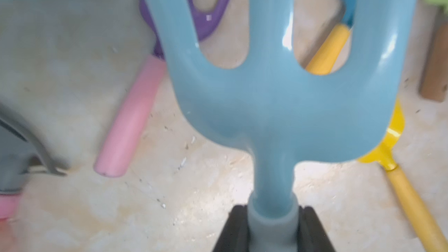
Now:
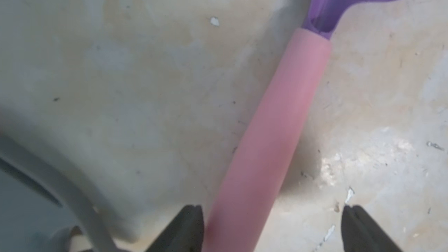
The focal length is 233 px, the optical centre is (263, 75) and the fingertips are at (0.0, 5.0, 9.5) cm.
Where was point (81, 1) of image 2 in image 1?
[45, 42]
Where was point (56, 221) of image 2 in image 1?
[24, 149]
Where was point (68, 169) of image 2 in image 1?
[31, 127]
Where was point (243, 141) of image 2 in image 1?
[124, 105]
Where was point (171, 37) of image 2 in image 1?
[92, 58]
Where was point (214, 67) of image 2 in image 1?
[115, 72]
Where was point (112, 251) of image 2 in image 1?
[54, 170]
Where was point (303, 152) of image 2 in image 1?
[165, 116]
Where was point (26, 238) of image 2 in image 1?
[6, 156]
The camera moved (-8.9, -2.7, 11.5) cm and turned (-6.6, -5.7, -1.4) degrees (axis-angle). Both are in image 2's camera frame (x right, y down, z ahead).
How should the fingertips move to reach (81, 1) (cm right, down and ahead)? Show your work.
Match in image 1: (45, 42)
Lens distortion: small, but non-square pixels can throw off triangulation
Estimated depth: about 9.5 cm
Right of the camera = (x - centre x) * depth / focal length = (81 - 263) * 9.5 / 233 = -7.4 cm
Down from the camera = (y - centre y) * depth / focal length = (1 - 75) * 9.5 / 233 = -3.0 cm
Offset = (right, down, depth) - fingertips = (-7.4, -3.0, 9.5) - (0.0, 5.0, 9.5) = (-7.4, -8.0, 0.0) cm
Between the fingers? no
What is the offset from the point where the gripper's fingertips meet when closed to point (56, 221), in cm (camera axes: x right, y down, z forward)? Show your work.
Match in image 1: (24, 149)
Lens distortion: small
Corrected for the turn = (24, 149) rotated by (6.6, 5.7, 1.4) degrees = (71, 110)
Disparity in y = 110 - 221 = -111 px
Pixels from centre = 110 - 75 = 35 px
Depth = (focal length * move down - pixels from centre * move ahead) / disparity = (233 * (-2.7) - 35 * 11.5) / (-111) = (-629.1 - 402.5) / (-111) = -1031.6 / (-111) = 9.3 cm
Right of the camera: about -8.3 cm
Down from the camera: about 5.4 cm
Offset = (right, down, depth) - fingertips = (-8.3, 5.4, 9.3) - (0.0, 5.0, 9.5) = (-8.3, 0.4, -0.2) cm
Between the fingers? no
